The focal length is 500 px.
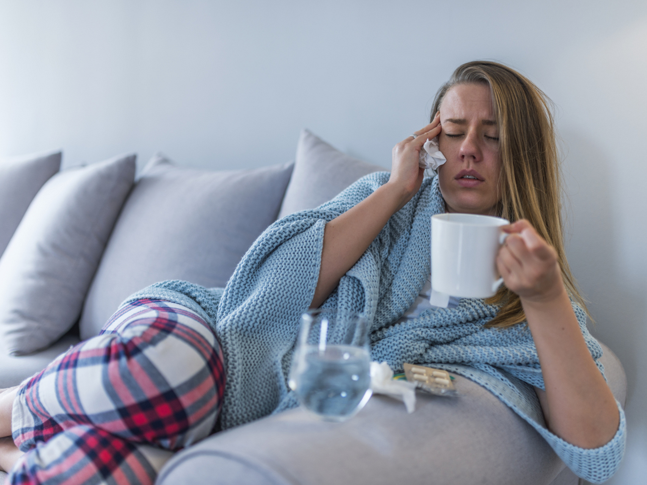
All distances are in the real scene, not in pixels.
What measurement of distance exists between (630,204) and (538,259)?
684 millimetres

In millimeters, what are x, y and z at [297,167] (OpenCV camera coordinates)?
(-73, -213, 1426)

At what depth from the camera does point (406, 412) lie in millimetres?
666

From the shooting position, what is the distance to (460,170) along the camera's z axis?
3.27ft

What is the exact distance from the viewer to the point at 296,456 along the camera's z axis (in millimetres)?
523

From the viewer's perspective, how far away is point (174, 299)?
3.01 ft

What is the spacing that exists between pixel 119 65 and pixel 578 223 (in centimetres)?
187

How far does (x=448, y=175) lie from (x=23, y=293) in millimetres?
1207

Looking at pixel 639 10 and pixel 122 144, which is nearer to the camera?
pixel 639 10

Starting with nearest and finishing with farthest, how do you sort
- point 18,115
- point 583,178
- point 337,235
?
point 337,235, point 583,178, point 18,115

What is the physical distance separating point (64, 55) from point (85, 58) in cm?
15

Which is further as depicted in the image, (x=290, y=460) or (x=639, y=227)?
(x=639, y=227)

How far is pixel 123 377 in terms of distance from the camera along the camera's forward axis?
2.16 feet

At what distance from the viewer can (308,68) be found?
166 centimetres

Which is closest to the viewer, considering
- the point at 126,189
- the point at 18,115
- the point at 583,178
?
the point at 583,178

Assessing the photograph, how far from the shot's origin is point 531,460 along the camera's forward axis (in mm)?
752

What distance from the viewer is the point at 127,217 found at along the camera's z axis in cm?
156

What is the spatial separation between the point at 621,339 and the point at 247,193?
3.32ft

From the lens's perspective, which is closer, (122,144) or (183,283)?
(183,283)

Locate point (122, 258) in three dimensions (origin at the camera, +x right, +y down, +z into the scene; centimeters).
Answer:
(-59, 5, 147)

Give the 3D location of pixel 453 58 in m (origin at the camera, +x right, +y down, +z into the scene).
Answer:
(0.35, -0.50, 1.36)

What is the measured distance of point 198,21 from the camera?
1.89 meters

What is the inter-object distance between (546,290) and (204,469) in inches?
18.2
